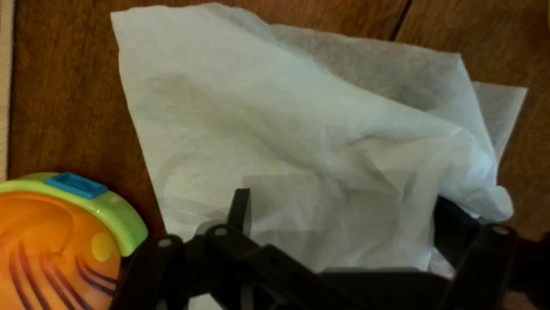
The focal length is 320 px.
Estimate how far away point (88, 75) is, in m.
0.15
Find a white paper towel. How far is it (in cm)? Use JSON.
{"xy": [329, 119], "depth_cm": 14.6}
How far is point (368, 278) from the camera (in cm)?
9.3
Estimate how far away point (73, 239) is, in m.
0.13
